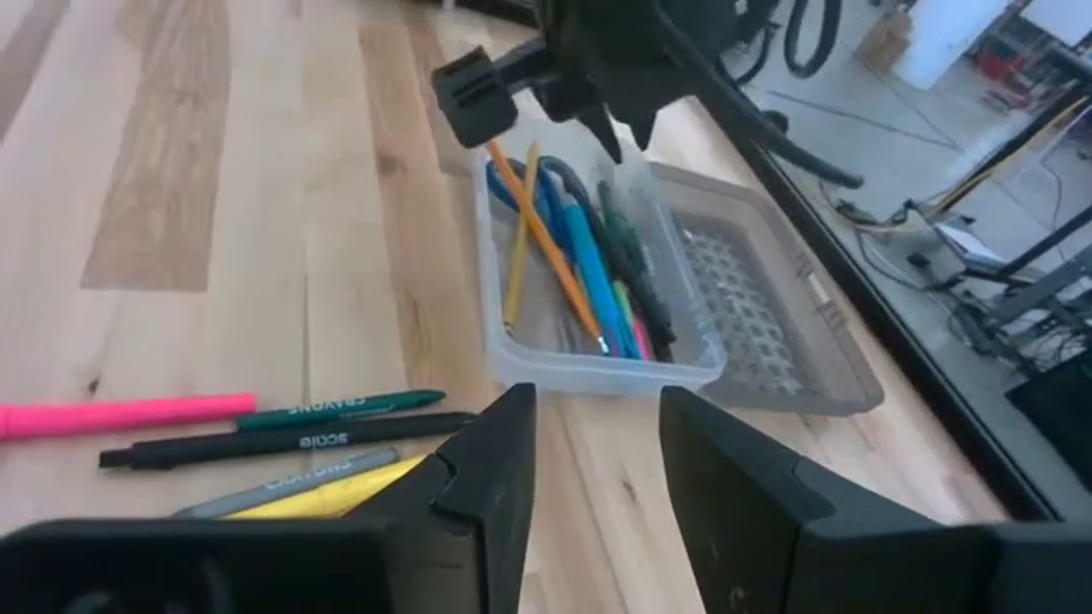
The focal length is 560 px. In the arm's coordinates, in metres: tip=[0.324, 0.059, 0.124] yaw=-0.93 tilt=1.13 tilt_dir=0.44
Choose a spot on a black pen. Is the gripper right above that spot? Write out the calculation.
Black pen: pixel (164, 452)
Spot straight below the gripper: (427, 597)
Gap right in the picture ≈ -0.104 m
Gap up in the picture ≈ 0.036 m
Picture right, in the arm's axes = (cos(yaw), sin(yaw)) = (cos(-0.93), sin(-0.93)) = (0.598, -0.802)
Picture up, in the arm's axes = (-sin(yaw), cos(yaw)) = (0.802, 0.598)
Move = gap right × picture right + gap up × picture up = -0.104 × (0.598, -0.802) + 0.036 × (0.802, 0.598) = (-0.033, 0.105) m
Goal = tip + move = (0.324, 0.059) + (-0.033, 0.105) = (0.291, 0.164) m
Distance to move = √((-0.033)² + 0.105²) = 0.110 m
Lined up (within 0.02 m)? 0.110 ≥ 0.02, so no
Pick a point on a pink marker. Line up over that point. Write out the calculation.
Pink marker: pixel (28, 420)
Spot straight below the gripper: (427, 597)
Gap right in the picture ≈ -0.149 m
Gap up in the picture ≈ 0.040 m
Picture right, in the arm's axes = (cos(yaw), sin(yaw)) = (cos(-0.93), sin(-0.93)) = (0.598, -0.802)
Picture up, in the arm's axes = (-sin(yaw), cos(yaw)) = (0.802, 0.598)
Move = gap right × picture right + gap up × picture up = -0.149 × (0.598, -0.802) + 0.040 × (0.802, 0.598) = (-0.057, 0.143) m
Goal = tip + move = (0.324, 0.059) + (-0.057, 0.143) = (0.267, 0.202) m
Distance to move = √((-0.057)² + 0.143²) = 0.154 m
Lined up already (within 0.02 m)? 0.154 ≥ 0.02, so no
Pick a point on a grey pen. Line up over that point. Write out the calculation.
Grey pen: pixel (285, 486)
Spot straight below the gripper: (427, 597)
Gap right in the picture ≈ -0.060 m
Gap up in the picture ≈ 0.033 m
Picture right, in the arm's axes = (cos(yaw), sin(yaw)) = (cos(-0.93), sin(-0.93)) = (0.598, -0.802)
Picture up, in the arm's axes = (-sin(yaw), cos(yaw)) = (0.802, 0.598)
Move = gap right × picture right + gap up × picture up = -0.060 × (0.598, -0.802) + 0.033 × (0.802, 0.598) = (-0.009, 0.068) m
Goal = tip + move = (0.324, 0.059) + (-0.009, 0.068) = (0.315, 0.127) m
Distance to move = √((-0.009)² + 0.068²) = 0.069 m
Lined up already (within 0.02 m)? 0.069 ≥ 0.02, so no
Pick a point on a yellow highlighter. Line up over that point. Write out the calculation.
Yellow highlighter: pixel (328, 502)
Spot straight below the gripper: (427, 597)
Gap right in the picture ≈ -0.043 m
Gap up in the picture ≈ 0.027 m
Picture right, in the arm's axes = (cos(yaw), sin(yaw)) = (cos(-0.93), sin(-0.93)) = (0.598, -0.802)
Picture up, in the arm's axes = (-sin(yaw), cos(yaw)) = (0.802, 0.598)
Move = gap right × picture right + gap up × picture up = -0.043 × (0.598, -0.802) + 0.027 × (0.802, 0.598) = (-0.004, 0.051) m
Goal = tip + move = (0.324, 0.059) + (-0.004, 0.051) = (0.320, 0.110) m
Distance to move = √((-0.004)² + 0.051²) = 0.051 m
Lined up already (within 0.02 m)? 0.051 ≥ 0.02, so no
